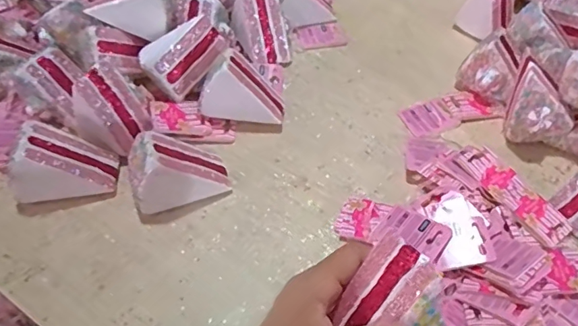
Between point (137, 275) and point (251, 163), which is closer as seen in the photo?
point (137, 275)

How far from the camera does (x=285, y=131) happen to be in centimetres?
55.7

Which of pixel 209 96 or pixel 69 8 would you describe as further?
pixel 69 8

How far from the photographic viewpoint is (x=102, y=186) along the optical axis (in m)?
0.510

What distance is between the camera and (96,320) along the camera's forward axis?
0.425 meters

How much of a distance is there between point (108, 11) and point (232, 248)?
303 mm

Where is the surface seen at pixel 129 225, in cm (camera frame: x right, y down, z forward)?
(-15.1, 6.0, 48.4)

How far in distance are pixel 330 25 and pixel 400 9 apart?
11.9 cm

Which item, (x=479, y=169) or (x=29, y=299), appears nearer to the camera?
(x=29, y=299)

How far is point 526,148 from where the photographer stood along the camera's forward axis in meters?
0.535

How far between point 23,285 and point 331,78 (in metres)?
0.397

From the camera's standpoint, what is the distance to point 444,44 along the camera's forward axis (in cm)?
66.8

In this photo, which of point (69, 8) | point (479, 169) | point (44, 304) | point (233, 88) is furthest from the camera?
point (69, 8)

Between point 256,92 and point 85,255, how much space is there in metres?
0.235

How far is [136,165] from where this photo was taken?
466mm

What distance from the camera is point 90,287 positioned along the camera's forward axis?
447mm

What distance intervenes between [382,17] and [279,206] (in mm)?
360

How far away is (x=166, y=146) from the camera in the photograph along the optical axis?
48.5cm

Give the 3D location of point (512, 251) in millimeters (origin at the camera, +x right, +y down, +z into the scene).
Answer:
(197, 78, 420)

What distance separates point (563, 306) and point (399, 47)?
0.394 meters

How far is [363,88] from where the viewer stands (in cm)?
60.6

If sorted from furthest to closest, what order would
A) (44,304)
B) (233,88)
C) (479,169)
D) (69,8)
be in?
(69,8)
(233,88)
(479,169)
(44,304)

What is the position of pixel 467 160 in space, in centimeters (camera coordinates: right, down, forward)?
(18.2, -0.3, 49.5)
